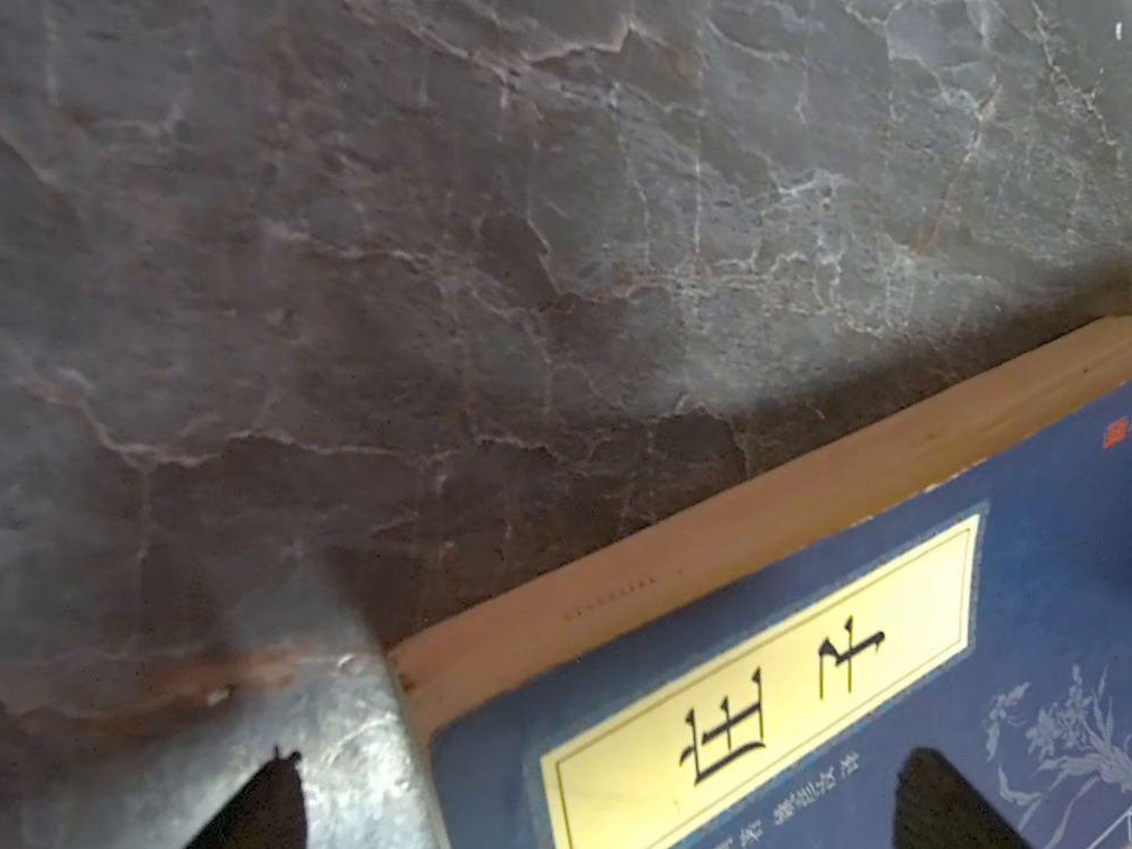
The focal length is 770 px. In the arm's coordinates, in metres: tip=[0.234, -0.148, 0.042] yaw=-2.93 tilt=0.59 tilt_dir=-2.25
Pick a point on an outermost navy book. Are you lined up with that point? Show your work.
Outermost navy book: at (667, 792)
Where the gripper would land: (548, 741)
Gap right in the image ≈ 0.023 m
Gap up in the image ≈ -0.016 m
Image right, in the arm's axes = (cos(yaw), sin(yaw)) = (cos(-2.93), sin(-2.93)) = (-0.978, -0.210)
Image up, in the arm's axes = (-sin(yaw), cos(yaw)) = (0.210, -0.978)
Move = gap right · image right + gap up · image up = 0.023 · (-0.978, -0.210) + (-0.016) · (0.210, -0.978) = (-0.026, 0.011) m
Goal = tip + move = (0.234, -0.148) + (-0.026, 0.011) = (0.208, -0.137) m
Distance to move = √((-0.026)² + 0.011²) = 0.028 m
Lined up (within 0.02 m)? 0.028 ≥ 0.02, so no
